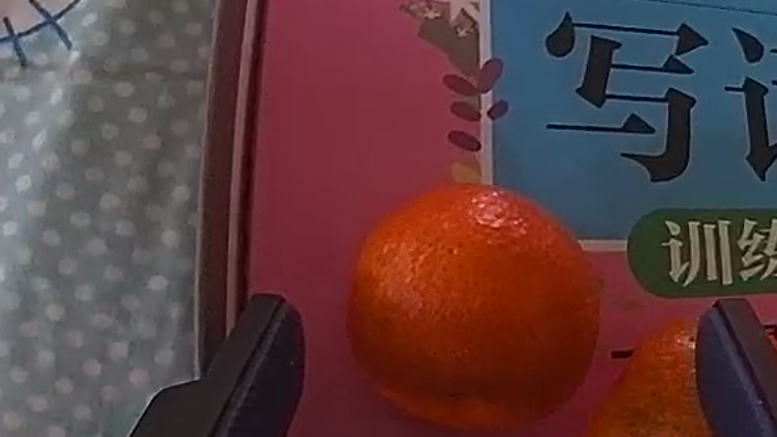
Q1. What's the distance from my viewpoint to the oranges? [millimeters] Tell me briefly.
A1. Depth: 118 mm.

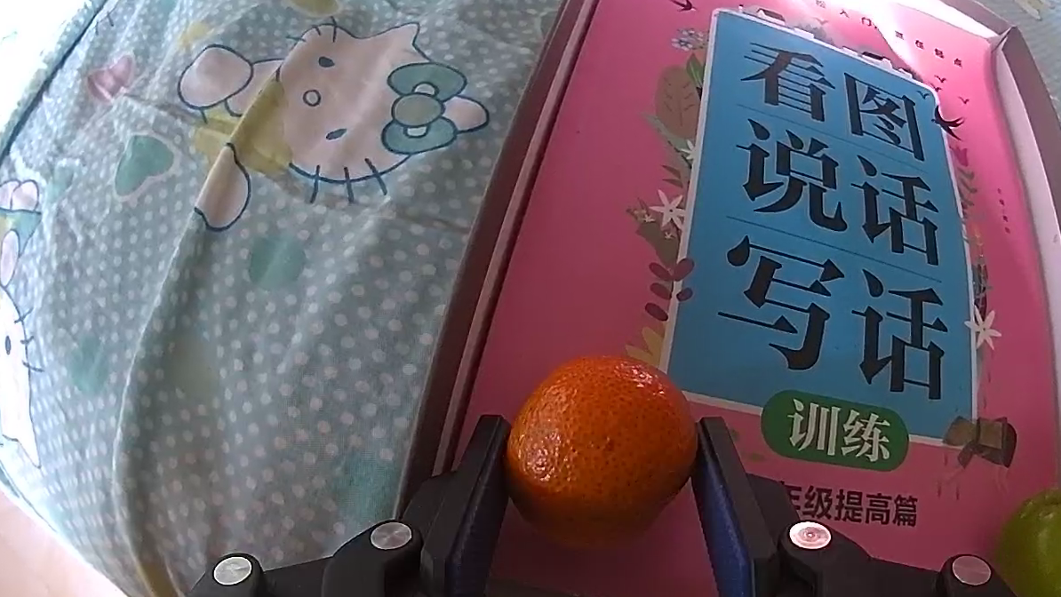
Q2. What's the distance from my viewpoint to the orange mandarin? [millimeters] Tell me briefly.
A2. Depth: 94 mm.

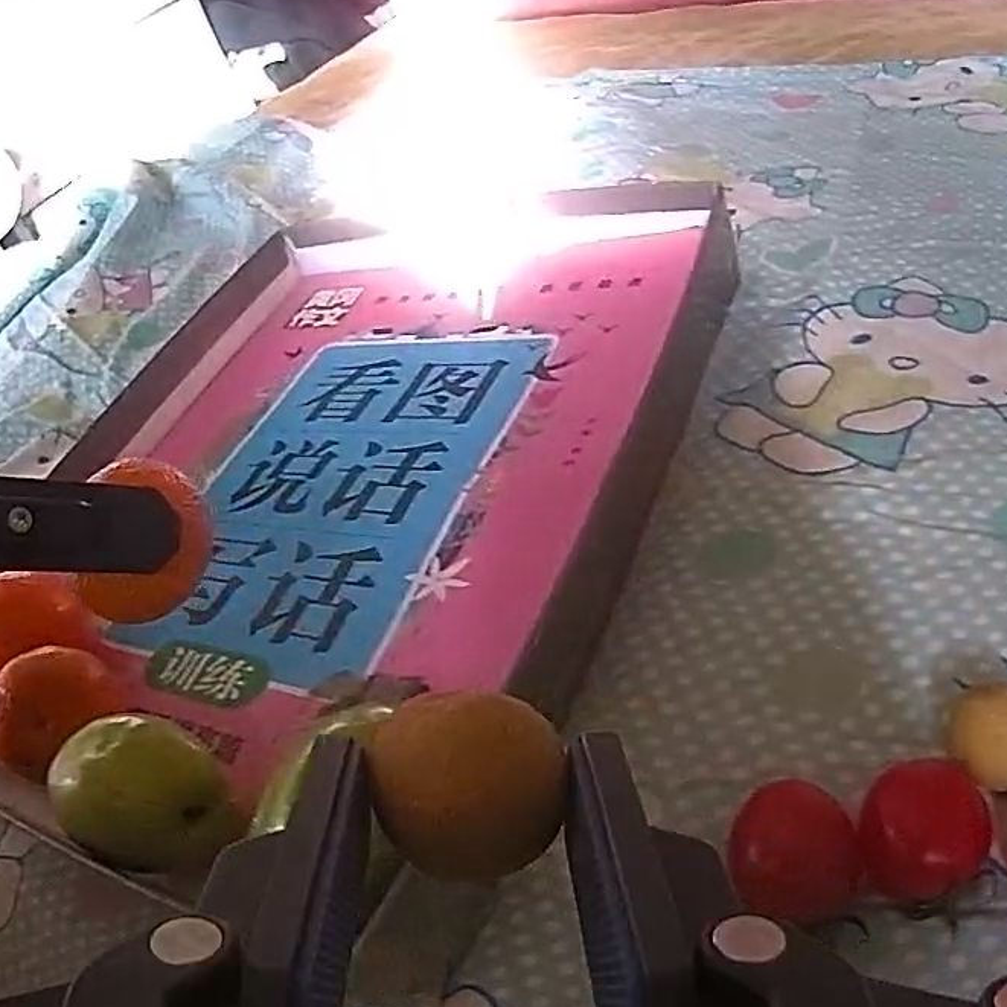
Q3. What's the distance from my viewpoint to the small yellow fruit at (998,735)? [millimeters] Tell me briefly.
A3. Depth: 166 mm.

